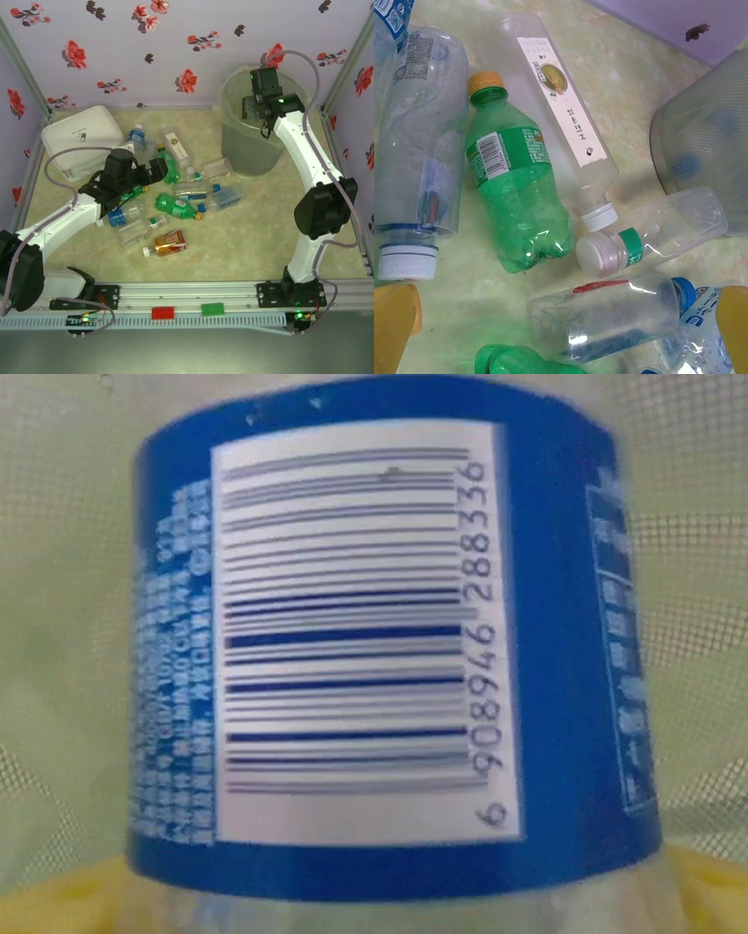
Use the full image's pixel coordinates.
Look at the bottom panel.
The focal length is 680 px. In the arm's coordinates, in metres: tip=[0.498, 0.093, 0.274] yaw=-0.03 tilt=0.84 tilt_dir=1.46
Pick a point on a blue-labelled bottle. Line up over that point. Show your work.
Blue-labelled bottle: pixel (396, 638)
Where the gripper would land: (394, 883)
Gap right in the picture ~ -0.003 m
Gap up in the picture ~ 0.021 m
Picture right, in the arm's axes = (cos(yaw), sin(yaw)) = (cos(-0.03), sin(-0.03)) = (1.000, -0.030)
Picture up, in the arm's axes = (-sin(yaw), cos(yaw)) = (0.030, 1.000)
Move = gap right * picture right + gap up * picture up = -0.003 * (1.000, -0.030) + 0.021 * (0.030, 1.000) = (-0.002, 0.021) m
Target = tip + move = (0.498, 0.093) + (-0.002, 0.021) = (0.496, 0.114) m
Distance to move = sqrt((-0.002)**2 + 0.021**2) = 0.021 m
Already lined up (within 0.02 m)? 0.021 >= 0.02, so no
